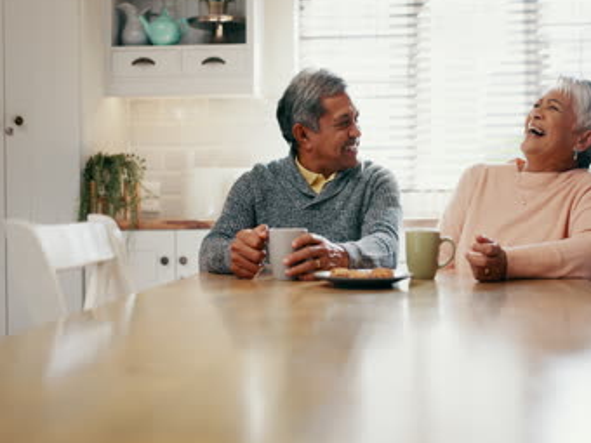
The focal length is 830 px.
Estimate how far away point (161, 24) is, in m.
3.744
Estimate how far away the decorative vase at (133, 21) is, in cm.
375.4
